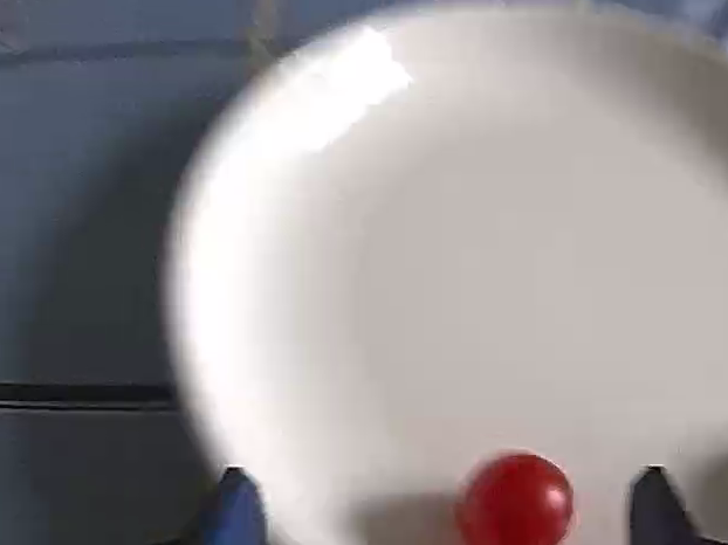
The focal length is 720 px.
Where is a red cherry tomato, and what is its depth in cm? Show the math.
Position in the image: (514, 510)
Endpoints: (461, 539), (570, 484)
Span in pixels = √((570 − 461)² + (539 − 484)²) = 122 px
Actual span ≈ 2.7 cm
Distance = focal length × actual span / span in pixels = 720 × 2.7 / 122 = 15.9 cm
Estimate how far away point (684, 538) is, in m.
0.095
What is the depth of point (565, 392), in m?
0.200
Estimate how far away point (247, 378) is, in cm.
17.0
